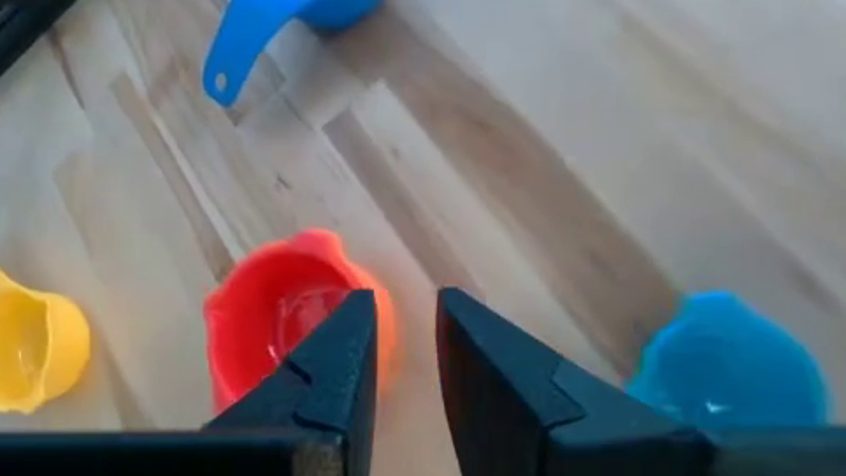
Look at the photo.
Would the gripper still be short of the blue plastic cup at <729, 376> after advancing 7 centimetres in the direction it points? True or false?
true

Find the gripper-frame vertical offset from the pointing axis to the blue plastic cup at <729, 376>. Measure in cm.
The gripper should go 8.2 centimetres down.

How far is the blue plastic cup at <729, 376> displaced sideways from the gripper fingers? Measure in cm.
Around 13.6 centimetres right.

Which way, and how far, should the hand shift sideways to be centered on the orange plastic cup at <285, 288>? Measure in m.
Roughly 0.047 metres left.

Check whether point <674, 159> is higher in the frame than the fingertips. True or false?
True.

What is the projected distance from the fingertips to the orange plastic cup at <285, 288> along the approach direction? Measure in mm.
Around 162 millimetres forward.

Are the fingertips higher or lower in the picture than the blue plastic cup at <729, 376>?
The fingertips are higher in the picture.

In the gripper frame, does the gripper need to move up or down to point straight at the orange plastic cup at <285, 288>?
Move down.

